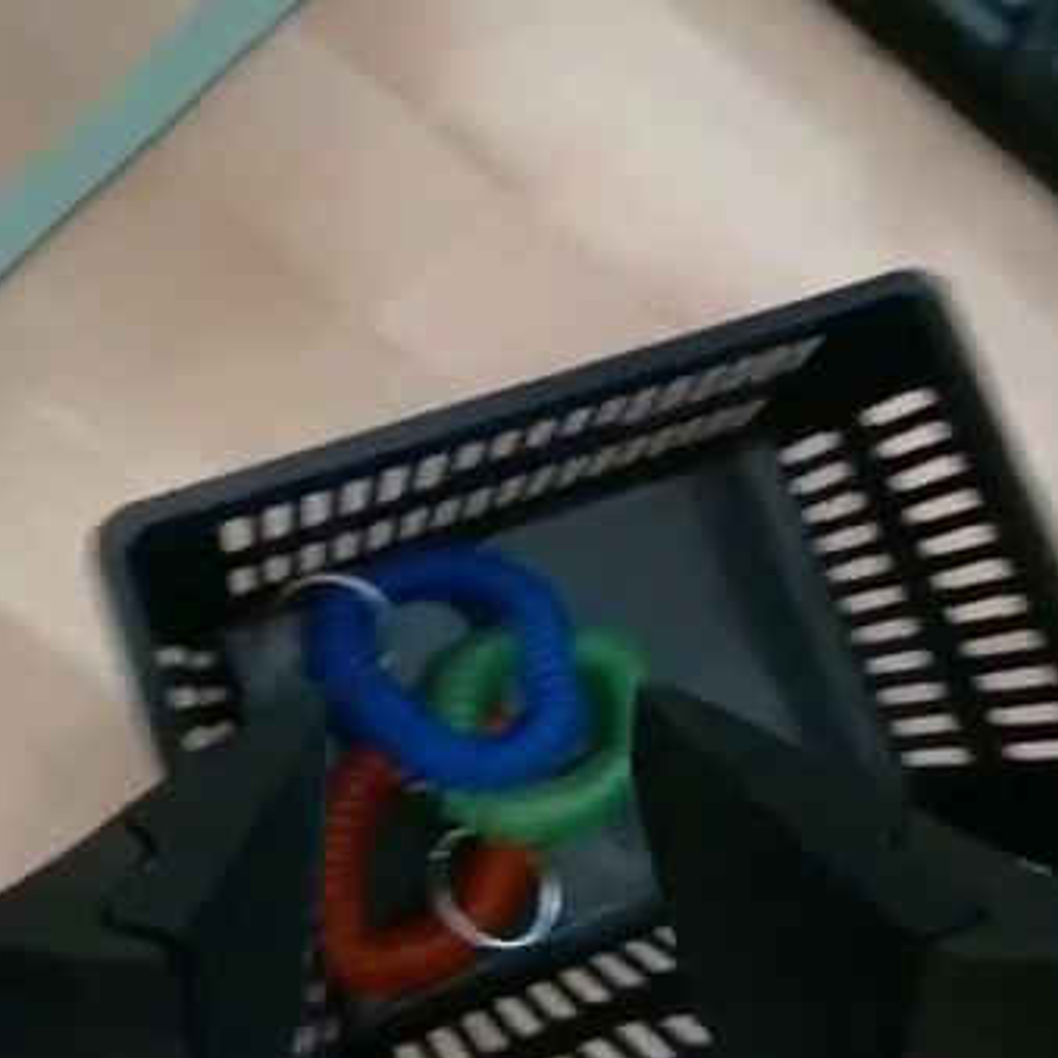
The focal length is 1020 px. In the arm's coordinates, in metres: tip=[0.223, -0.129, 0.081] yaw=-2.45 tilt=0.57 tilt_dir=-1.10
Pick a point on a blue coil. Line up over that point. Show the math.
Blue coil: at (502, 596)
Spot straight below the gripper: (393, 745)
Gap right in the image ≈ 0.021 m
Gap up in the image ≈ 0.029 m
Image right, in the arm's axes = (cos(yaw), sin(yaw)) = (cos(-2.45), sin(-2.45)) = (-0.770, -0.638)
Image up, in the arm's axes = (-sin(yaw), cos(yaw)) = (0.638, -0.770)
Move = gap right · image right + gap up · image up = 0.021 · (-0.770, -0.638) + 0.029 · (0.638, -0.770) = (0.002, -0.036) m
Target = tip + move = (0.223, -0.129) + (0.002, -0.036) = (0.225, -0.165) m
Distance to move = √(0.002² + (-0.036)²) = 0.036 m
Lined up before moving (within 0.02 m)? 0.036 ≥ 0.02, so no
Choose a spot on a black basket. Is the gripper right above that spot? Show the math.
Black basket: at (752, 480)
Spot straight below the gripper: (393, 745)
Gap right in the image ≈ 0.083 m
Gap up in the image ≈ 0.059 m
Image right, in the arm's axes = (cos(yaw), sin(yaw)) = (cos(-2.45), sin(-2.45)) = (-0.770, -0.638)
Image up, in the arm's axes = (-sin(yaw), cos(yaw)) = (0.638, -0.770)
Move = gap right · image right + gap up · image up = 0.083 · (-0.770, -0.638) + 0.059 · (0.638, -0.770) = (-0.026, -0.098) m
Target = tip + move = (0.223, -0.129) + (-0.026, -0.098) = (0.197, -0.227) m
Distance to move = √((-0.026)² + (-0.098)²) = 0.101 m
Lined up (within 0.02 m)? 0.101 ≥ 0.02, so no
